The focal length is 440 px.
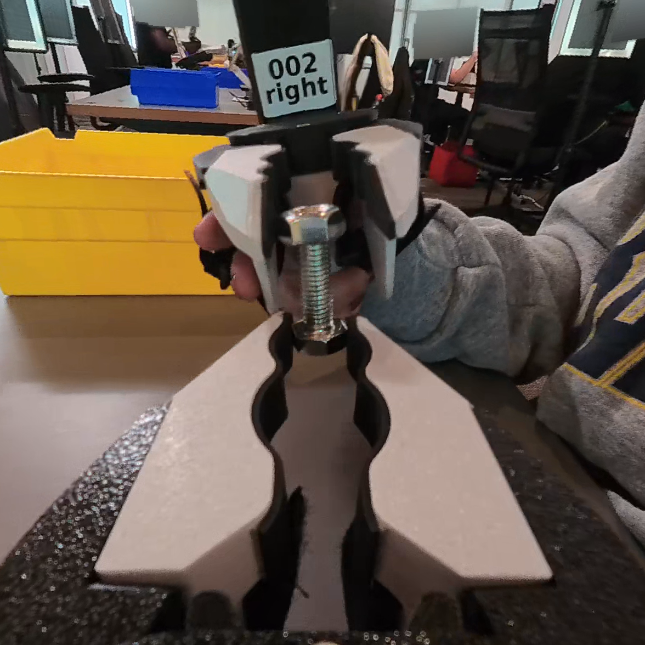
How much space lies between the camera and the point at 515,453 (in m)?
0.08

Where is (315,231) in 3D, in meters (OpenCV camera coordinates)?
(-0.002, -0.023, 0.117)

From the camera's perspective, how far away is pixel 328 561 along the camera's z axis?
0.595 feet

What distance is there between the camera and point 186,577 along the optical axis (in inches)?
2.34

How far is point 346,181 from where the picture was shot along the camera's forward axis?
0.592ft

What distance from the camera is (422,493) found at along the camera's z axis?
0.07 metres

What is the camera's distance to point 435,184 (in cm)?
396.4

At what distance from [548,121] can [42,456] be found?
2682 mm

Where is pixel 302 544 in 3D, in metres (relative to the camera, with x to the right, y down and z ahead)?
(-0.008, 0.099, 0.188)

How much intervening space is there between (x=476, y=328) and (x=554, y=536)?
0.23 meters

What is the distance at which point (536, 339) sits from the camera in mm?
288

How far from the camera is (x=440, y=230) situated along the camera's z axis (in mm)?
274

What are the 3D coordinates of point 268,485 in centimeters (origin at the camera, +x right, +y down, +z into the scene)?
(-0.9, 2.9, 7.4)

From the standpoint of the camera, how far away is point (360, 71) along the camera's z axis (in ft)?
9.95

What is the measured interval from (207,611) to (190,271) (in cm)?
35.1
